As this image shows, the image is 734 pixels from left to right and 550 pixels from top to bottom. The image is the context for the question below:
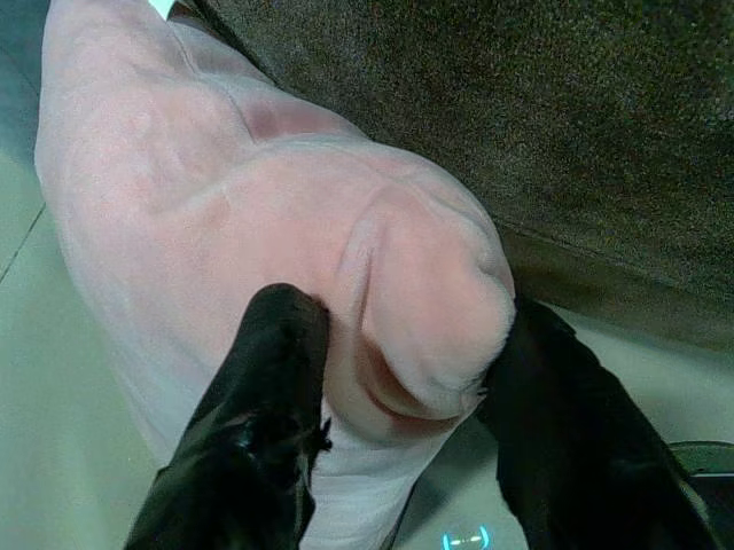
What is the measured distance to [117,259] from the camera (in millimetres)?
141

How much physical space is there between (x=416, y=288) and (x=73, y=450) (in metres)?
0.535

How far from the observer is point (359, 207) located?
10.0 cm

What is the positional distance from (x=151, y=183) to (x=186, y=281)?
0.037 metres

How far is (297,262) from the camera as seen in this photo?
105 mm

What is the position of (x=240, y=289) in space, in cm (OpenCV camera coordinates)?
(-3.1, 0.4, 11.3)

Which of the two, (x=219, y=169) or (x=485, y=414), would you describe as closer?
(x=485, y=414)

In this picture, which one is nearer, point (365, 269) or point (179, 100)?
point (365, 269)

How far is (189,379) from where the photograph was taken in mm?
137

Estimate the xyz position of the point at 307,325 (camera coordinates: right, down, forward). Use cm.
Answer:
(-1.0, 0.9, 7.9)

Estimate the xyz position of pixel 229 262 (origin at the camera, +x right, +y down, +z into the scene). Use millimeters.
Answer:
(-35, -2, 117)

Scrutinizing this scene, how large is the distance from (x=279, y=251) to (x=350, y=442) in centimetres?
5.0

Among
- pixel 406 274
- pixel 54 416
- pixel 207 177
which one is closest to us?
pixel 406 274

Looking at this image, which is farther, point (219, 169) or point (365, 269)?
point (219, 169)

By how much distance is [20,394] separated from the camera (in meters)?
0.519

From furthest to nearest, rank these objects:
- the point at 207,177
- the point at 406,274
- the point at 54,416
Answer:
the point at 54,416 → the point at 207,177 → the point at 406,274

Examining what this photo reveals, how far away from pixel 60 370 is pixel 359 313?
21.62 inches

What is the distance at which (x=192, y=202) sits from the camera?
0.424 feet

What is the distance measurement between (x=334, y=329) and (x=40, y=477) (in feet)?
1.786

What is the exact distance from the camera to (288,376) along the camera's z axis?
0.225ft

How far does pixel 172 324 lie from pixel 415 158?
0.080 metres

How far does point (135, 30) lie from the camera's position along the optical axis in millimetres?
182

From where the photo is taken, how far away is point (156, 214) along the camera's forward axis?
133 millimetres
